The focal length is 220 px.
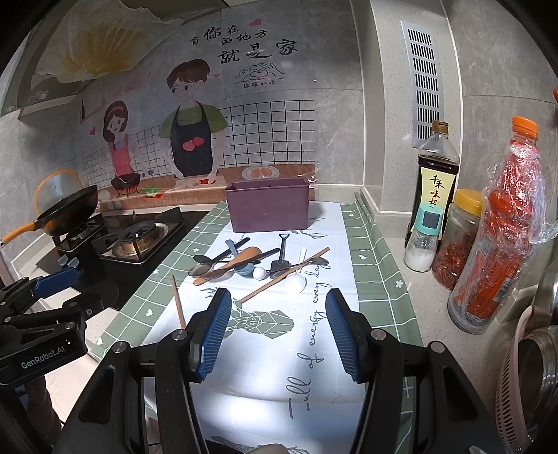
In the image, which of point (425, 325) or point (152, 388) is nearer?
point (152, 388)

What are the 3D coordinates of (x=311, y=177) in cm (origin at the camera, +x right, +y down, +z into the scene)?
(10.0, -18.0, 62.0)

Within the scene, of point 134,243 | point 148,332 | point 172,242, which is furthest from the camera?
point 172,242

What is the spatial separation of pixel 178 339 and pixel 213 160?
66.5cm

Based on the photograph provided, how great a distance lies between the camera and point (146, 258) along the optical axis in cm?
42.1

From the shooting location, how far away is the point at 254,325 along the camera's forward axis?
27.6 cm

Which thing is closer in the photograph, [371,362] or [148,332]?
[371,362]

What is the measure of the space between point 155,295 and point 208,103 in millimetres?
562

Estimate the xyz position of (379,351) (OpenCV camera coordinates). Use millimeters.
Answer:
(37, 42, 64)

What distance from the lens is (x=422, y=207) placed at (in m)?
0.298

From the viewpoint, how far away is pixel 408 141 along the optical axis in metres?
0.345

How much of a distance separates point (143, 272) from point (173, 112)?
0.535 m

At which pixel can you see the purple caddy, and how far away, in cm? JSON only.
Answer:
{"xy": [268, 205], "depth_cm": 47.0}

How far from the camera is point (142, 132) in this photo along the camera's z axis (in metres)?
0.620

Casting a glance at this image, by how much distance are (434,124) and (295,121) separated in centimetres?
38.0

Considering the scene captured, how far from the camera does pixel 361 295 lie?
30.5cm

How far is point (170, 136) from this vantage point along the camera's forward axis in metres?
0.618

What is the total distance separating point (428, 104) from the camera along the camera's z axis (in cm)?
29.1
